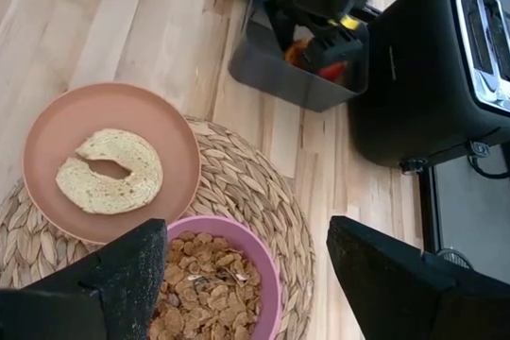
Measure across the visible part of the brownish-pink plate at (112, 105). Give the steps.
Real span ≈ 18.7 cm
Edges: (27, 186), (192, 134)
Apparent span = √((192 − 27)² + (186 − 134)²) = 173 px
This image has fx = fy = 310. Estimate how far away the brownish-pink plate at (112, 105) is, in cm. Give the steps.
Depth = focal length × real span ÷ apparent span = 310 × 18.7 ÷ 173 = 33.5 cm
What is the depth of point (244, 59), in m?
0.41
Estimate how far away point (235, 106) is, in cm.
44.8
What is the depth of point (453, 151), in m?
0.42
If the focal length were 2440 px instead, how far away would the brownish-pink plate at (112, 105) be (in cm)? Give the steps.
Depth = focal length × real span ÷ apparent span = 2440 × 18.7 ÷ 173 = 263.7 cm
